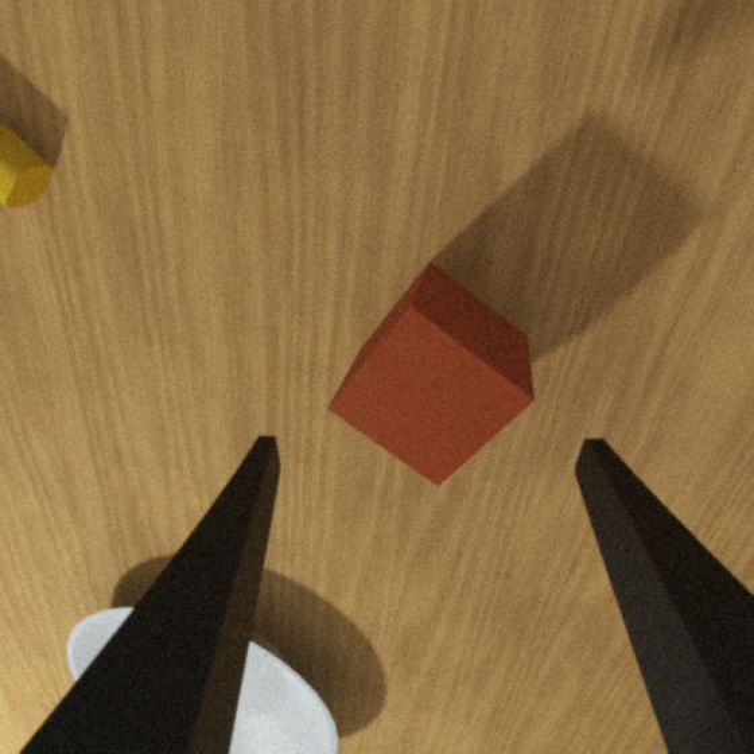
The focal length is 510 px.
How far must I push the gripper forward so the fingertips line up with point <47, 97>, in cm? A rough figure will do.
Roughly 9 cm.
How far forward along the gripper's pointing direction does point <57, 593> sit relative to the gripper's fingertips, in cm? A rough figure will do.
Roughly 7 cm.
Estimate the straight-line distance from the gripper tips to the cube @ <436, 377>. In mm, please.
Around 24 mm, I'd say.
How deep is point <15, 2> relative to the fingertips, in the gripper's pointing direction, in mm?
Close to 97 mm.
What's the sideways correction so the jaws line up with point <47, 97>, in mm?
Best guess: 108 mm left.
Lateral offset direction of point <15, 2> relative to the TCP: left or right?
It's left for point <15, 2>.
